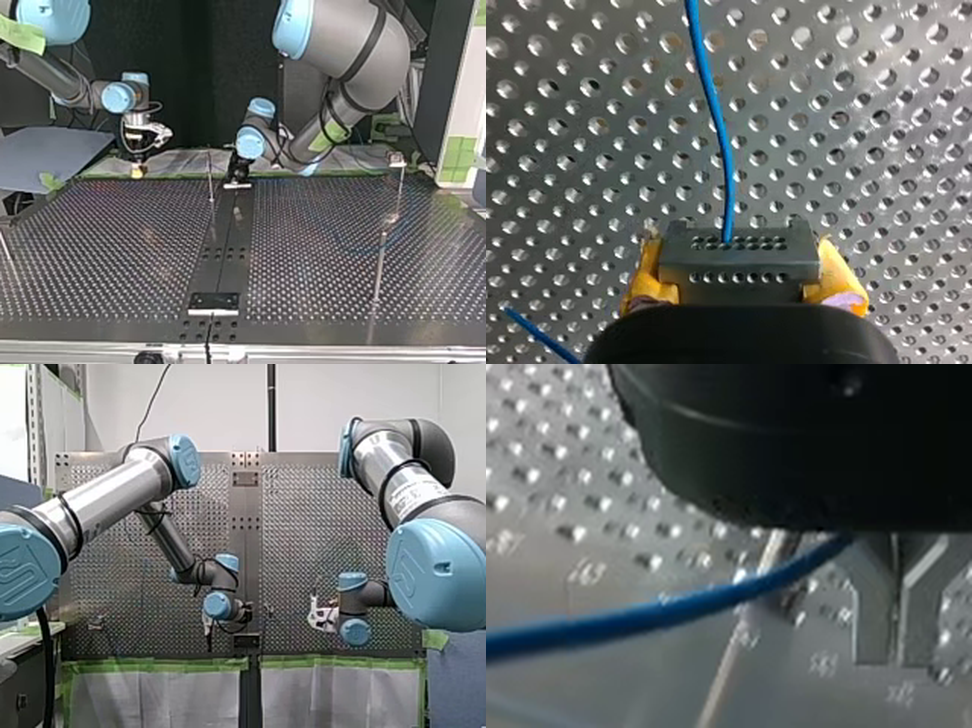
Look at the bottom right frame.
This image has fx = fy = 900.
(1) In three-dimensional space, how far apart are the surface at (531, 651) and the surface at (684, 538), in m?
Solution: 0.071 m.
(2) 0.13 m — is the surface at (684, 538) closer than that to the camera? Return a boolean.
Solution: False
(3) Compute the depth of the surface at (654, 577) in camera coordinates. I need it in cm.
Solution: 22.5 cm.
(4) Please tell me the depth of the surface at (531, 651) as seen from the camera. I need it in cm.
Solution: 18.6 cm.
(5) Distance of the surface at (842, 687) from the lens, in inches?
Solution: 8.2 in.
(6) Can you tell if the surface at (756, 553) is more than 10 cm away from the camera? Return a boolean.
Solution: True
